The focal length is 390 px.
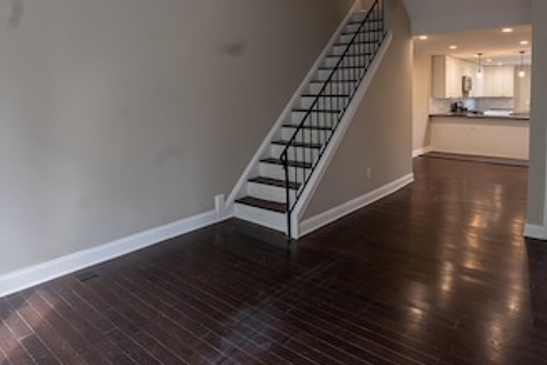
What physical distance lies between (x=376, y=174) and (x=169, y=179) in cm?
273

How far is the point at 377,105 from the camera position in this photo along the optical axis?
16.6 ft

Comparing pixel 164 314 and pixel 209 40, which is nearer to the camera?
pixel 164 314

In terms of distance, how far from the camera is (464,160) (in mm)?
7970

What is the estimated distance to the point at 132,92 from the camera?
359cm

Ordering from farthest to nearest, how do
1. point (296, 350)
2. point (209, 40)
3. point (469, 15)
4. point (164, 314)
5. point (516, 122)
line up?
point (516, 122), point (469, 15), point (209, 40), point (164, 314), point (296, 350)

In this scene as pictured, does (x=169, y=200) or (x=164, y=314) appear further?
(x=169, y=200)

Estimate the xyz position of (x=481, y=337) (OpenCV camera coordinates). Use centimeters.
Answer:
(126, 90, 242)

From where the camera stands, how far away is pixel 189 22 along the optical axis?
3.86 m

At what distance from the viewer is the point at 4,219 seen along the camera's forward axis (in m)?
3.09

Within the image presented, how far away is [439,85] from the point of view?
873 cm

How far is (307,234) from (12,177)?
103 inches

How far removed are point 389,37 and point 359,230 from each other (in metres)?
2.76

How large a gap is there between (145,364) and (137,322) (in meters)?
0.44

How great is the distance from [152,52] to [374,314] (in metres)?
2.93

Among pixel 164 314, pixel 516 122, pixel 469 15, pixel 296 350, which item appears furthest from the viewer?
pixel 516 122

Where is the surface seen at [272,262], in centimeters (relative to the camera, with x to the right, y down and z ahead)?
(2, 65, 358)

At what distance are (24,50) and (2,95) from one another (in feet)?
1.19

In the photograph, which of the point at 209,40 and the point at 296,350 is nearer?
the point at 296,350

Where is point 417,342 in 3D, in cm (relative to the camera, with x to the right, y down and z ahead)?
(87, 91, 242)

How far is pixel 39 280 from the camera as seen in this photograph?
3.35 m

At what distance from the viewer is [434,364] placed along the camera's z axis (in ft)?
7.32

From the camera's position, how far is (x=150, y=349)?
8.30 feet
